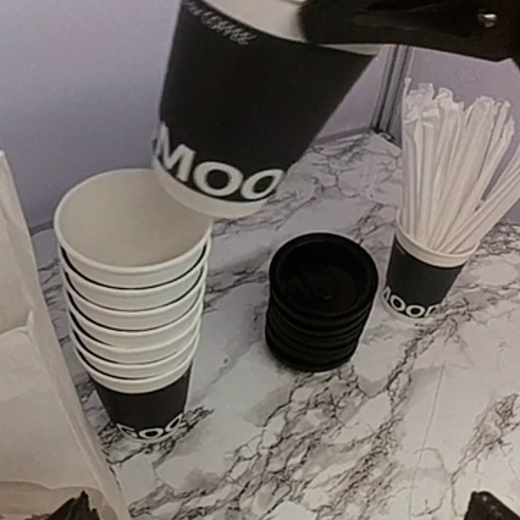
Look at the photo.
1. How distant is the lid at pixel column 321, row 272 from the cup at pixel column 248, row 98?
A) 0.41 m B) 0.26 m
B)
2. Find the distance between the lid at pixel column 321, row 272 and the camera.
A) 0.09 m B) 0.42 m C) 0.20 m D) 0.89 m
B)
3. How wide is the lid at pixel column 321, row 272 where the fingers would close on it?
A) 0.05 m B) 0.09 m
B)
